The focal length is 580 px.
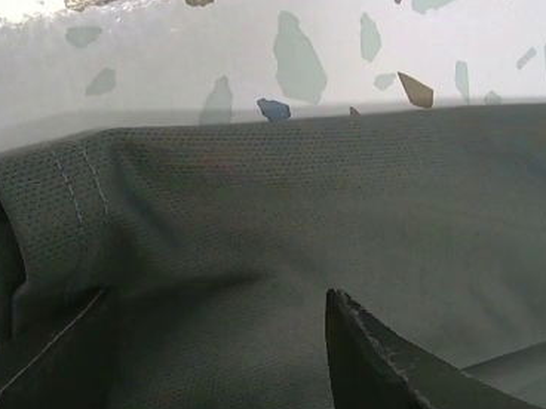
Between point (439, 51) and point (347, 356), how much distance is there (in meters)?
0.116

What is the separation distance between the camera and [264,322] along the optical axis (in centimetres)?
17.4

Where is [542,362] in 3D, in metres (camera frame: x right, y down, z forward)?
(0.119, 0.070, 0.258)

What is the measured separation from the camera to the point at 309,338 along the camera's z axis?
0.606 feet

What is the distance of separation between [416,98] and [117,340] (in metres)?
0.119

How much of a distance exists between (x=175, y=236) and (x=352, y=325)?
0.056 meters

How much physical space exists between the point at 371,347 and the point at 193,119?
78 millimetres

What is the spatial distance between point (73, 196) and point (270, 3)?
0.074 metres

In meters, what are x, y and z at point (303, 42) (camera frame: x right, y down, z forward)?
(0.008, -0.046, 0.164)

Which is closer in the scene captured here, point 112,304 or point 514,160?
point 112,304

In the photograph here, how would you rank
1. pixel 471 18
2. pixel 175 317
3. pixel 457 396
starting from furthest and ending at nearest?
pixel 471 18, pixel 175 317, pixel 457 396

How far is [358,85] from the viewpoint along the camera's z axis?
7.00 inches

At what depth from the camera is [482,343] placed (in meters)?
0.231

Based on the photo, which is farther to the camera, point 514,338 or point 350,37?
point 514,338

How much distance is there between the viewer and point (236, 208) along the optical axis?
15.8cm

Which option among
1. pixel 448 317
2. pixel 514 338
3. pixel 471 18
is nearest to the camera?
pixel 471 18

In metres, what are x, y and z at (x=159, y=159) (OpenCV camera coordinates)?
(-0.028, -0.011, 0.143)

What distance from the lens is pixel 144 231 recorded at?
5.72 inches

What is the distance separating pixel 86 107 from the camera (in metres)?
0.138

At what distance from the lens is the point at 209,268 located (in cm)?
16.0

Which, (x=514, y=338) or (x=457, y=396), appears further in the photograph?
(x=514, y=338)

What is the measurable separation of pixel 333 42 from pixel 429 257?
0.084 metres

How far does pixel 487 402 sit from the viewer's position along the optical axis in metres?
0.081
